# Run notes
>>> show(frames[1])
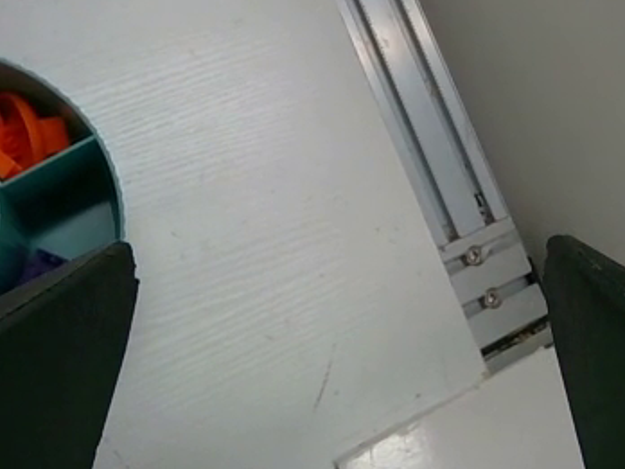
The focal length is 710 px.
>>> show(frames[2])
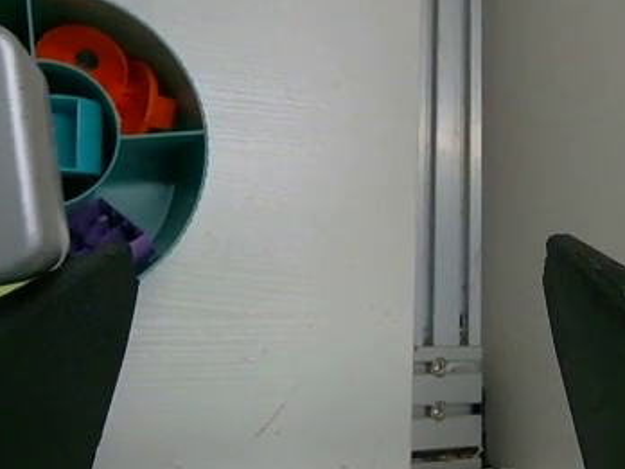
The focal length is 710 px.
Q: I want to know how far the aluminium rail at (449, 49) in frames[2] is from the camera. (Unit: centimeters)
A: It's 51.4 centimeters away.
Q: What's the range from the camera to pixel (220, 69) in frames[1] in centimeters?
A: Close to 41.1 centimeters.
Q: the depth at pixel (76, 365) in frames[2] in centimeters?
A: I'd say 12.4 centimeters.
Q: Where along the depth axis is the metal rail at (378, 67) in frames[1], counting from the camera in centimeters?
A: 45.3 centimeters or so.
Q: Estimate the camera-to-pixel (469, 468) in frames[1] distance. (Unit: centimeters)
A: It's about 42.4 centimeters away.
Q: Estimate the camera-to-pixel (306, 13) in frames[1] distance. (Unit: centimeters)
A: That's 42.8 centimeters.
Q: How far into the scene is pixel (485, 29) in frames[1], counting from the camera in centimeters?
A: Estimated at 43.7 centimeters.
